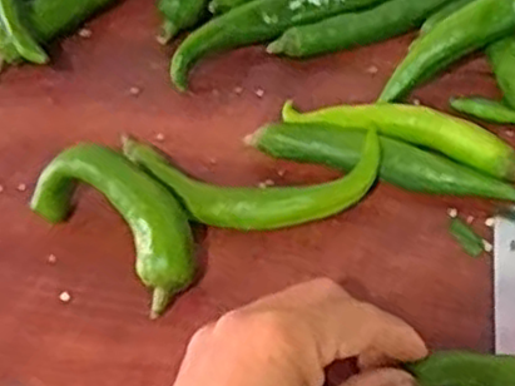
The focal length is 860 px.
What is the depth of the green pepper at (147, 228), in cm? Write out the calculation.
Endpoints: (54, 157), (192, 282)
Physical span: about 9.1 cm
Apparent span = sqrt((192 - 54)^2 + (282 - 157)^2) = 186 px
Depth = focal length * physical span / apparent span = 860 * 9.1 / 186 = 42.1 cm
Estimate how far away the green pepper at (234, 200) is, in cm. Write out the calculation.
Endpoints: (124, 155), (380, 150)
Physical span: about 12.9 cm
Apparent span = sqrt((380 - 124)^2 + (155 - 150)^2) = 256 px
Depth = focal length * physical span / apparent span = 860 * 12.9 / 256 = 43.3 cm
